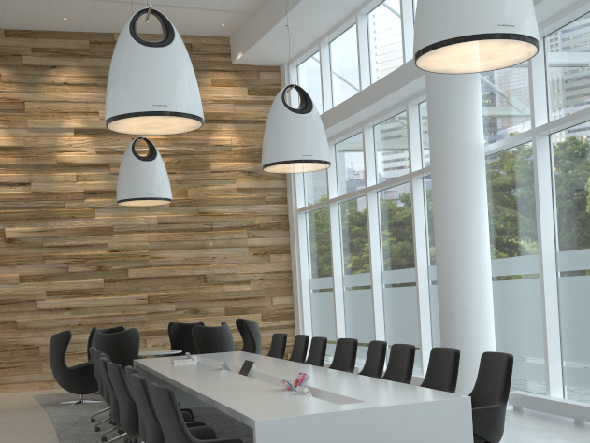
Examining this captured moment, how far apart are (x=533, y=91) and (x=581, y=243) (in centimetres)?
182

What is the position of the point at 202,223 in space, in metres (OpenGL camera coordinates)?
(-1.82, -0.06, -16.48)

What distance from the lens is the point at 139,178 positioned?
42.6ft

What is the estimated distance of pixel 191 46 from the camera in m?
16.8

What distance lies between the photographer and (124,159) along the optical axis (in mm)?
13194

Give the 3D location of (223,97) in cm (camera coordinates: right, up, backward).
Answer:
(-140, 244, -1681)

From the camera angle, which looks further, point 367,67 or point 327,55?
point 327,55

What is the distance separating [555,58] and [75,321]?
10.2 m

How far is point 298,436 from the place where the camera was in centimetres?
507

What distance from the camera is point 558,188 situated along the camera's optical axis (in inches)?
360

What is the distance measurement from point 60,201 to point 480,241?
8943 mm

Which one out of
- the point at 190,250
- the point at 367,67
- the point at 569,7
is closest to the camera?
the point at 569,7

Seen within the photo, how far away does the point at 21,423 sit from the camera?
10.9 m

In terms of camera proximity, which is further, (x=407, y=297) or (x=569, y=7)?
(x=407, y=297)

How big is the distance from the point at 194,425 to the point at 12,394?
1005 cm

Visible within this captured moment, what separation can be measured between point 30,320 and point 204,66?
5925mm

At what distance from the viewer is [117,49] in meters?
7.49

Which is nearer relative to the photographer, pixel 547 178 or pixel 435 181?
pixel 547 178

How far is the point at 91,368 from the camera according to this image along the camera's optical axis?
12.4 meters

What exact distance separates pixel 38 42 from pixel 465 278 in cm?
1006

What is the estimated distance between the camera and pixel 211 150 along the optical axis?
54.7 feet

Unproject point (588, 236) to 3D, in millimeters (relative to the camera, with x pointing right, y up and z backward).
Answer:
(3082, -161, -8629)

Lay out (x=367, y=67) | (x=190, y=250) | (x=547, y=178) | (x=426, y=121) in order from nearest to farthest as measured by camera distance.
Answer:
1. (x=547, y=178)
2. (x=426, y=121)
3. (x=367, y=67)
4. (x=190, y=250)
